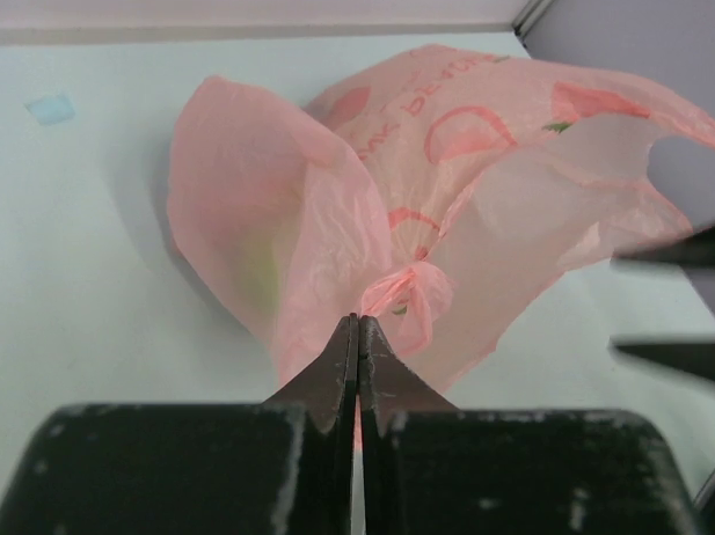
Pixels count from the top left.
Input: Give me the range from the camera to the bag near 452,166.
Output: about 12.7 inches
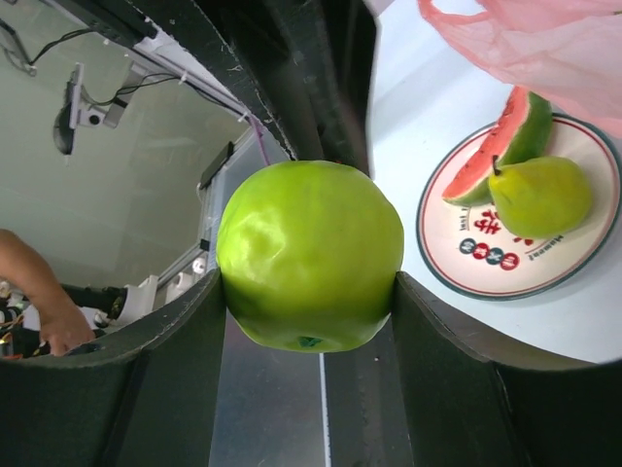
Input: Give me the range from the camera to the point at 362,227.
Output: about 5.0 inches
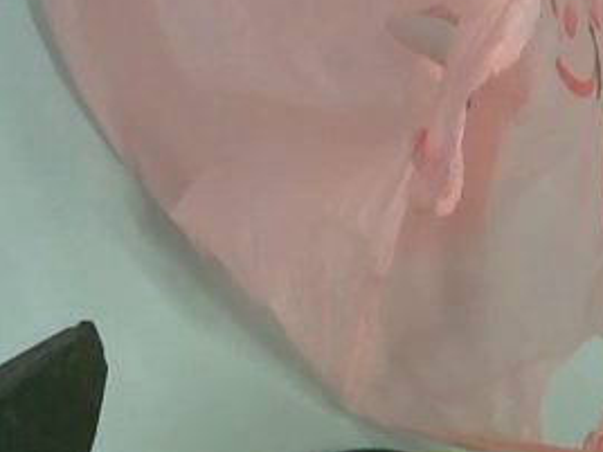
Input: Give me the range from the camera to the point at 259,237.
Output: about 16.8 inches
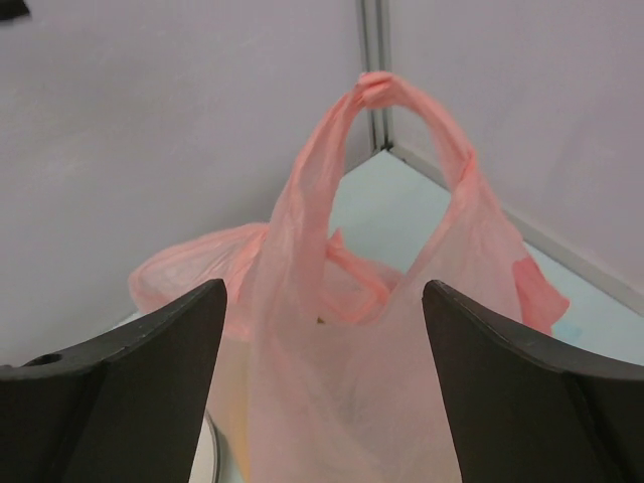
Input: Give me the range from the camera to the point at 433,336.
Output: about 5.5 inches
